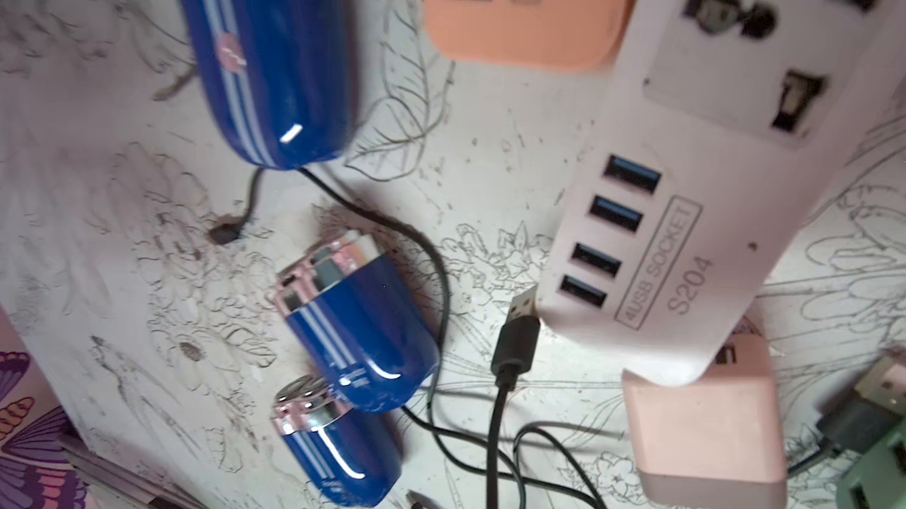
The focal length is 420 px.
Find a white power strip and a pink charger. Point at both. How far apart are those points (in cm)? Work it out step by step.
White power strip: at (710, 206), depth ~ 9.4 cm
Pink charger: at (710, 443), depth ~ 12.3 cm
Offset in the image plane ~ 6.0 cm
Depth offset = 12.3 - 9.4 = 2.9 cm
Straight-line distance = sqrt(offset in the image plane**2 + depth offset**2) = sqrt(6.0**2 + 2.9**2) = 6.7 cm
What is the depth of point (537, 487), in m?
0.198
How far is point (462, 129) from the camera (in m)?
0.144
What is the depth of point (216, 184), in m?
0.210
